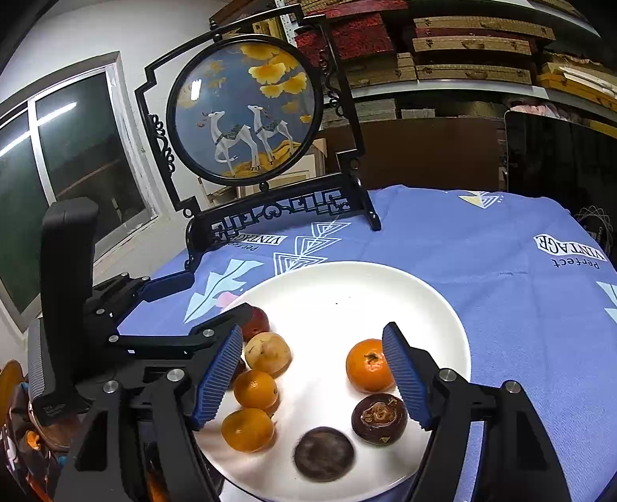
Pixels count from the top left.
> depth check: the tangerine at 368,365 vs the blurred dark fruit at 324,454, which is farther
tangerine
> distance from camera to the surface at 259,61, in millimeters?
336
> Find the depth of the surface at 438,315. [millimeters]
195
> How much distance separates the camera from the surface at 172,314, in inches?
13.7
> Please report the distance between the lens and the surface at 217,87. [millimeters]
358
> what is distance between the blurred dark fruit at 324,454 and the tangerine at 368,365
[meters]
0.073
